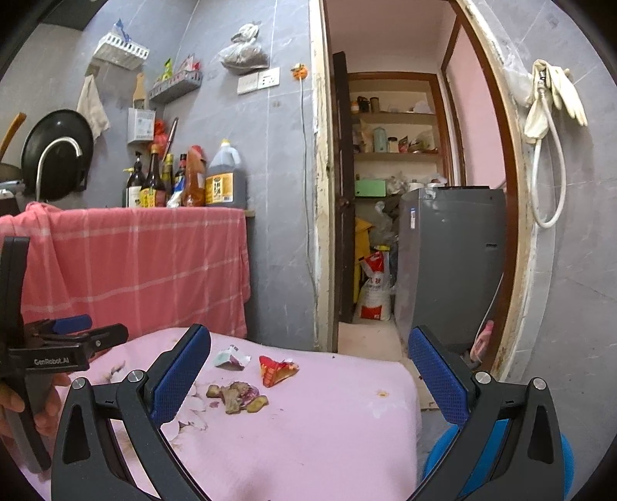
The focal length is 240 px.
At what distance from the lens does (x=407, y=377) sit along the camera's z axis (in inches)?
10.99

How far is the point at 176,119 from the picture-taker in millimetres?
820

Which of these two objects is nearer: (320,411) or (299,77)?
(320,411)

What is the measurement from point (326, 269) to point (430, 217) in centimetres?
56.2

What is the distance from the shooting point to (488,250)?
87.5 centimetres

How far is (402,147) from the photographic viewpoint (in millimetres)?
1723

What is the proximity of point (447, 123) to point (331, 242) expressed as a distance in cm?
168.4

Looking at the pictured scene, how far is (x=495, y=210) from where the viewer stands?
0.840m

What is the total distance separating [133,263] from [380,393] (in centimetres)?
43.8

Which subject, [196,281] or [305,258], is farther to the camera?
[305,258]

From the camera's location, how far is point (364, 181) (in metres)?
1.710

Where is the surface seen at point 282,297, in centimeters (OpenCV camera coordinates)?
(-7.8, 13.4, 78.2)

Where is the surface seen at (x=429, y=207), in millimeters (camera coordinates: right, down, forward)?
(542, -219, 923)

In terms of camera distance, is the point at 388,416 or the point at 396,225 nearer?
the point at 388,416

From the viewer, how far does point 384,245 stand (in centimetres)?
164.7

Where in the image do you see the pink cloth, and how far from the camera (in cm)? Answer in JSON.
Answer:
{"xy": [328, 432], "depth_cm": 18.5}

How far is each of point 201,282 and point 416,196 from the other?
0.931m

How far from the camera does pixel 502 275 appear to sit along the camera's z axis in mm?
859
